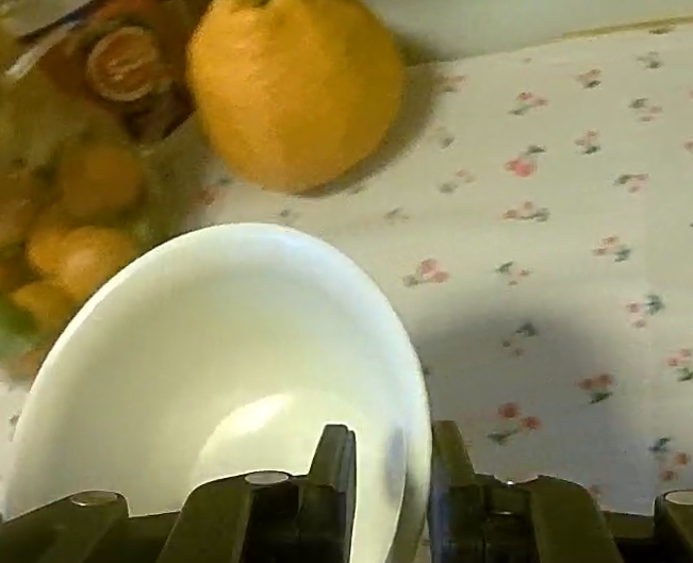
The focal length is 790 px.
**Question:** depth check: pixel (483, 508) beyond pixel (544, 3)? (yes/no)
**Answer:** no

**Question:** Guess how far pixel (443, 249) is from the lens. (Unit: centimeters)
**Answer:** approx. 31.6 centimeters

**Question:** So how far is pixel (301, 133) from pixel (443, 249), in centimeters?
**Answer:** approx. 7.5 centimeters

